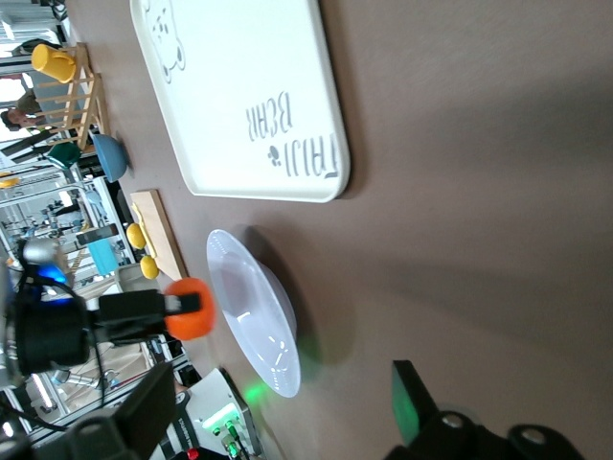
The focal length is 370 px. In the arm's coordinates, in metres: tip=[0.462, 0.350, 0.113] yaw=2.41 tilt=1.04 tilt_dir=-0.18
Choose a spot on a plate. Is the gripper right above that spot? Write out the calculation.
Plate: pixel (254, 312)
Going straight down, the gripper lands at: (446, 271)
Gap right in the picture ≈ -0.251 m
Gap up in the picture ≈ -0.237 m
Picture right, in the arm's axes = (cos(yaw), sin(yaw)) = (cos(2.41), sin(2.41)) = (-0.744, 0.668)
Picture up, in the arm's axes = (-sin(yaw), cos(yaw)) = (-0.668, -0.744)
Move = gap right × picture right + gap up × picture up = -0.251 × (-0.744, 0.668) + (-0.237) × (-0.668, -0.744) = (0.345, 0.009) m
Goal = tip + move = (0.462, 0.350) + (0.345, 0.009) = (0.807, 0.359) m
Distance to move = √(0.345² + 0.009²) = 0.345 m
Lined up (within 0.02 m)? 0.345 ≥ 0.02, so no
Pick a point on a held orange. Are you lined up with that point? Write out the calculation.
Held orange: pixel (196, 327)
Going straight down, the gripper lands at: (446, 271)
Gap right in the picture ≈ -0.245 m
Gap up in the picture ≈ -0.209 m
Picture right, in the arm's axes = (cos(yaw), sin(yaw)) = (cos(2.41), sin(2.41)) = (-0.744, 0.668)
Picture up, in the arm's axes = (-sin(yaw), cos(yaw)) = (-0.668, -0.744)
Move = gap right × picture right + gap up × picture up = -0.245 × (-0.744, 0.668) + (-0.209) × (-0.668, -0.744) = (0.322, -0.008) m
Goal = tip + move = (0.462, 0.350) + (0.322, -0.008) = (0.784, 0.342) m
Distance to move = √(0.322² + (-0.008)²) = 0.322 m
Lined up (within 0.02 m)? 0.322 ≥ 0.02, so no
